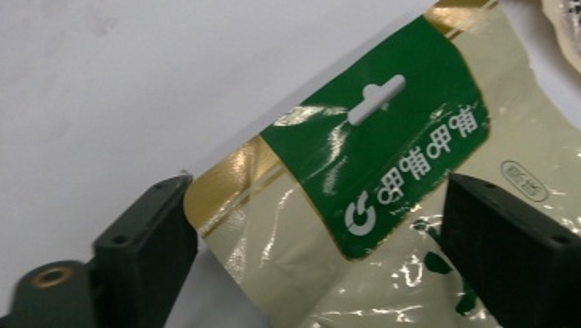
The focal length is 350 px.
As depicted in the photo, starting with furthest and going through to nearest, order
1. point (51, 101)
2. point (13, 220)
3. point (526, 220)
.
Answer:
point (51, 101) → point (13, 220) → point (526, 220)

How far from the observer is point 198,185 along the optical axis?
82 mm

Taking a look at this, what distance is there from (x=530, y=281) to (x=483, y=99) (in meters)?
0.078

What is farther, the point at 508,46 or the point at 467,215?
the point at 508,46

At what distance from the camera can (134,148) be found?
0.129 meters

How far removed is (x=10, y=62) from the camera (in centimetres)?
14.7

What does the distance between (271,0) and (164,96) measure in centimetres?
6.8

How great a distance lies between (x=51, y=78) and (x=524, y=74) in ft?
0.629

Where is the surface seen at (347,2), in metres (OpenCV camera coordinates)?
(0.026, -0.075, 0.162)

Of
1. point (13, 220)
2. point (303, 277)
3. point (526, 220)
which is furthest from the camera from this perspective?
point (13, 220)

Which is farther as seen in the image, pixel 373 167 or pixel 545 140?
pixel 545 140

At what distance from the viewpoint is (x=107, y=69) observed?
0.476ft

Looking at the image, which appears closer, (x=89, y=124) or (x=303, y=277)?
(x=303, y=277)

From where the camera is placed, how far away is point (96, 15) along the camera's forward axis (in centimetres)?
15.9

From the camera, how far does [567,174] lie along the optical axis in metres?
0.124

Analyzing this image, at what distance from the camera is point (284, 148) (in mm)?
95

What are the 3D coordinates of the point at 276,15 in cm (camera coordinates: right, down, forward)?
(-0.7, -6.8, 15.9)

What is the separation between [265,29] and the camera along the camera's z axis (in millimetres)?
155

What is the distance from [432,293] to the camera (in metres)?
0.105

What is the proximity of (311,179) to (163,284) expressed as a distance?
0.152ft

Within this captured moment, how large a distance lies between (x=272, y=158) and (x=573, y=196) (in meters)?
0.107

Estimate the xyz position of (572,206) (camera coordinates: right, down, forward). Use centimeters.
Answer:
(9.6, 1.4, 11.9)

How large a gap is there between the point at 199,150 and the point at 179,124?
15 millimetres
